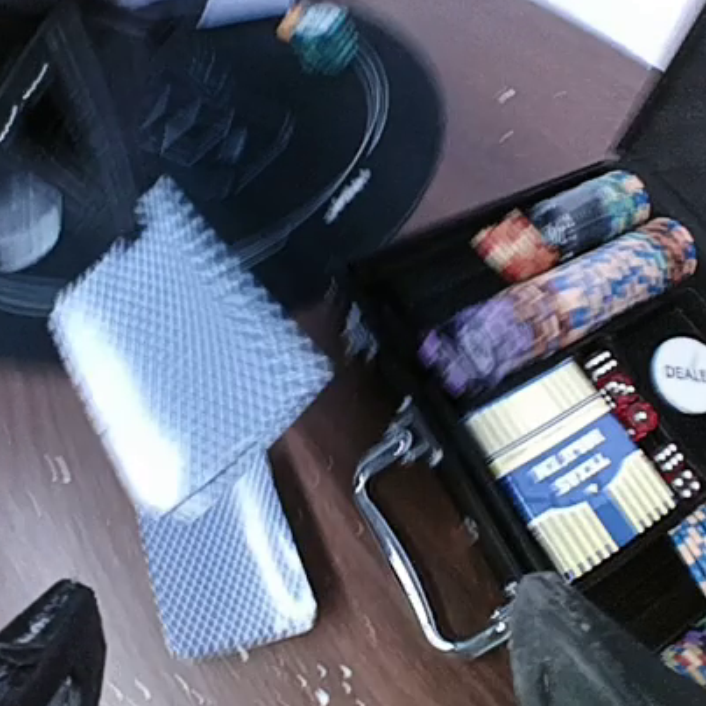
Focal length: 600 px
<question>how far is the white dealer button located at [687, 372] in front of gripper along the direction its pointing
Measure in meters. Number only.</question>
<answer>0.174</answer>
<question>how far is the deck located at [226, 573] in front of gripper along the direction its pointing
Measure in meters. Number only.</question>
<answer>0.100</answer>
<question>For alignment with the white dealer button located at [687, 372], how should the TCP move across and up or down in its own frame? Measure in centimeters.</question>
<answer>21.1 to the right; 6.0 down</answer>
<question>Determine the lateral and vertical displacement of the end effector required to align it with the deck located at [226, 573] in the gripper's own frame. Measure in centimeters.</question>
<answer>3.1 to the left; 10.7 down</answer>
